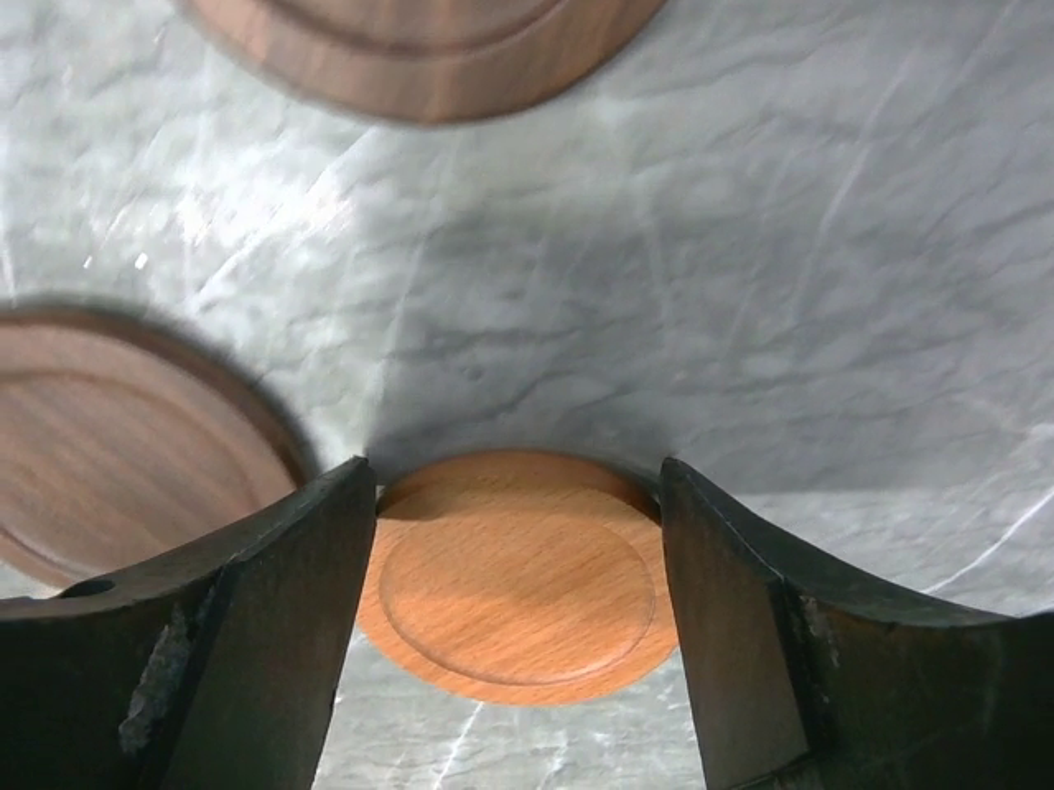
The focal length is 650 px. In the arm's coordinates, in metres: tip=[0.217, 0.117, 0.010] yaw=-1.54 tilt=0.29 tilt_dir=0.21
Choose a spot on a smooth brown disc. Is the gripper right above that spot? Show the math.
Smooth brown disc: pixel (517, 591)
Where the gripper would land: (516, 472)
Error right in the picture ≈ 0.000 m
Error up in the picture ≈ -0.034 m
Picture right, in the arm's axes = (cos(yaw), sin(yaw)) = (cos(-1.54), sin(-1.54)) = (0.031, -1.000)
Picture up, in the arm's axes = (-sin(yaw), cos(yaw)) = (1.000, 0.031)
Move = error right × picture right + error up × picture up = 0.000 × (0.031, -1.000) + (-0.034) × (1.000, 0.031) = (-0.034, -0.001) m
New position = tip + move = (0.217, 0.117) + (-0.034, -0.001) = (0.183, 0.116) m
Length of the move = √((-0.034)² + (-0.001)²) = 0.034 m
Lined up (within 0.02 m)? 0.034 ≥ 0.02, so no
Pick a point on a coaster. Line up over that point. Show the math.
Coaster: pixel (137, 445)
Where the gripper would land: (516, 472)
Error right in the picture ≈ -0.085 m
Error up in the picture ≈ 0.009 m
Picture right, in the arm's axes = (cos(yaw), sin(yaw)) = (cos(-1.54), sin(-1.54)) = (0.031, -1.000)
Picture up, in the arm's axes = (-sin(yaw), cos(yaw)) = (1.000, 0.031)
Move = error right × picture right + error up × picture up = -0.085 × (0.031, -1.000) + 0.009 × (1.000, 0.031) = (0.006, 0.085) m
New position = tip + move = (0.217, 0.117) + (0.006, 0.085) = (0.223, 0.202) m
Length of the move = √(0.006² + 0.085²) = 0.085 m
Already lined up (within 0.02 m)? 0.085 ≥ 0.02, so no
